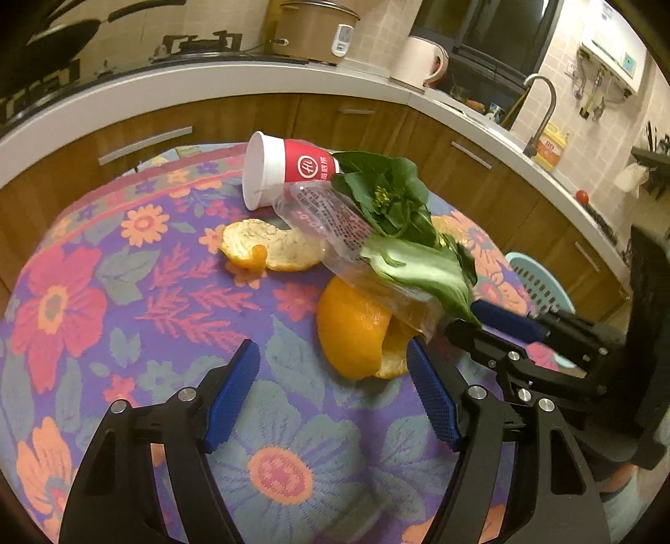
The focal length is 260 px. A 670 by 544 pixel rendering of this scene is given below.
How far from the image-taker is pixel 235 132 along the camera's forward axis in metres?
0.352

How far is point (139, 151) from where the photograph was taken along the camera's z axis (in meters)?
0.236

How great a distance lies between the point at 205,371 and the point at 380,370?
9.9 centimetres

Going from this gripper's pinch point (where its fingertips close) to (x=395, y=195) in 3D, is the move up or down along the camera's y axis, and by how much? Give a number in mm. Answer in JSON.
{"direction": "up", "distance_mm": 84}

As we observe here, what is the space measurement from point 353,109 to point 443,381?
63.9 centimetres

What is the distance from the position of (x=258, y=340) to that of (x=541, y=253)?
85.3 centimetres

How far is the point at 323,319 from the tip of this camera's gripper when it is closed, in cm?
2.1

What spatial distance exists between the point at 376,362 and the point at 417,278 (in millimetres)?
49

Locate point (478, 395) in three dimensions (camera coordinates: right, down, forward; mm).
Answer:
(48, 40, 70)

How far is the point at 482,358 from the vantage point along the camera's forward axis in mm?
124

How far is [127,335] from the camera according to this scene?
12.2cm

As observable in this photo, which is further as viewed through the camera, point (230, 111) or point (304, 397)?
point (230, 111)

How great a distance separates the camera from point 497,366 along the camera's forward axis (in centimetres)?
11.4

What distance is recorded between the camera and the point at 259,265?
0.170m

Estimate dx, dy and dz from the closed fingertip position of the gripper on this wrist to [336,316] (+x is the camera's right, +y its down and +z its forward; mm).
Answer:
(1, -13, 10)

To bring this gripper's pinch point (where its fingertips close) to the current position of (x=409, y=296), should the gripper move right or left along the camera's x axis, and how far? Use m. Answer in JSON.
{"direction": "right", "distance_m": 0.041}

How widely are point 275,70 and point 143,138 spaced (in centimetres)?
22.7

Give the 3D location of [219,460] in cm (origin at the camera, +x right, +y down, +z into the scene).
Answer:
(-6.1, 9.6, 9.9)

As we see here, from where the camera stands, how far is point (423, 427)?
0.449ft

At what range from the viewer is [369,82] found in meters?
0.481

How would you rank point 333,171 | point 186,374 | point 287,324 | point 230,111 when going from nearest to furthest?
point 186,374
point 287,324
point 333,171
point 230,111

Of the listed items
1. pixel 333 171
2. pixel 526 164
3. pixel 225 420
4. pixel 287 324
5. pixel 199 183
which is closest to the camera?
pixel 225 420

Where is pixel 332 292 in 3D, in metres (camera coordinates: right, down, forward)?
(-0.001, 0.009, 0.150)

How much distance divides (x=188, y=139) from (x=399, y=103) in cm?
64.7

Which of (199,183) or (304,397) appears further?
(199,183)

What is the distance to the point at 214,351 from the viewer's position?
0.137 m

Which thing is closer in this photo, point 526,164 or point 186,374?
point 186,374
